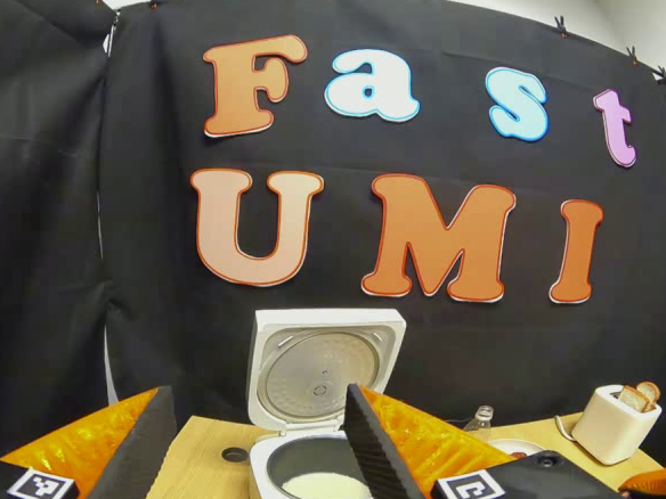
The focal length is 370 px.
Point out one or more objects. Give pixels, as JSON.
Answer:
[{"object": "pale toaster", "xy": [618, 423]}]

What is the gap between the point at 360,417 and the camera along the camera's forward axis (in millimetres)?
125

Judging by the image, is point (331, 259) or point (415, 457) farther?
point (331, 259)

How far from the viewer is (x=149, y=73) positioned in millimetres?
849

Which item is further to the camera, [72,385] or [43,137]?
[72,385]

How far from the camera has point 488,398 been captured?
0.868 m

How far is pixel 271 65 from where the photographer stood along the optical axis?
2.761ft

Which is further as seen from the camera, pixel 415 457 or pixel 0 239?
pixel 0 239

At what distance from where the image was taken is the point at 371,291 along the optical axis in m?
0.856

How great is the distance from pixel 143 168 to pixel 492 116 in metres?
0.948

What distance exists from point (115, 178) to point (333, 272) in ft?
2.180

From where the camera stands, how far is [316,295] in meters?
0.866

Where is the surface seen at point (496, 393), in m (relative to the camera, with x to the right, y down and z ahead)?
(0.472, 0.441, 0.868)

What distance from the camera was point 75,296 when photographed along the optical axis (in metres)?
0.771

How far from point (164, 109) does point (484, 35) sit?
96.4cm

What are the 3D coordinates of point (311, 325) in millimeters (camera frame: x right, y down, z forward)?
(-26, 115, 479)

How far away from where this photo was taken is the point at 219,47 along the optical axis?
838 millimetres

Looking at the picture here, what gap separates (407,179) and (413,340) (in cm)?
43.4
